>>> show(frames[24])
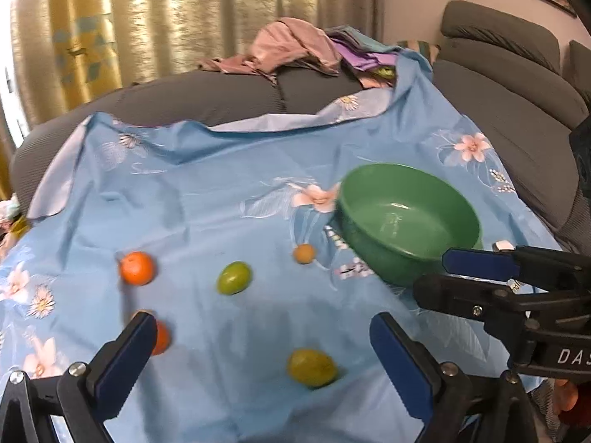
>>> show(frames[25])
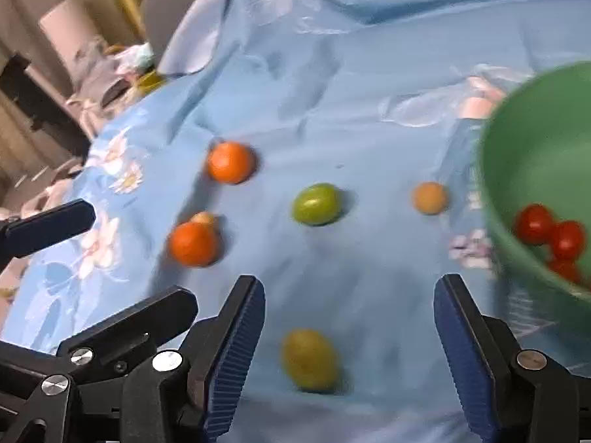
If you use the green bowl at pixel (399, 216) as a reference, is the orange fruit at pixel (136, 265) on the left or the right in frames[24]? left
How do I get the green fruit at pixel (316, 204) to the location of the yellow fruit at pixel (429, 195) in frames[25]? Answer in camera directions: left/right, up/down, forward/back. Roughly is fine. right 87 mm, then up 8 mm, then back 24 mm
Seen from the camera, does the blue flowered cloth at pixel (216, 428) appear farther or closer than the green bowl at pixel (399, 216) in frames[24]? closer
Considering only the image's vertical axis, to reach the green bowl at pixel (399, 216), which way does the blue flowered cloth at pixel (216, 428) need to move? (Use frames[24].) up
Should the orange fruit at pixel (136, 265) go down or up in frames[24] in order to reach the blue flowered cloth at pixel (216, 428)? down
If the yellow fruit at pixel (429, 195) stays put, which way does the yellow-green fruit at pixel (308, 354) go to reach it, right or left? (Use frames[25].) right
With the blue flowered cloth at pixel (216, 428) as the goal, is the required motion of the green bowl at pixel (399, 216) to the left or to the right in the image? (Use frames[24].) left
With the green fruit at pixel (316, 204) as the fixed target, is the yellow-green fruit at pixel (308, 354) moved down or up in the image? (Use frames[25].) up
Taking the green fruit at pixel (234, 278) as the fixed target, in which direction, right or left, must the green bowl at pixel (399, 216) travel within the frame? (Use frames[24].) left
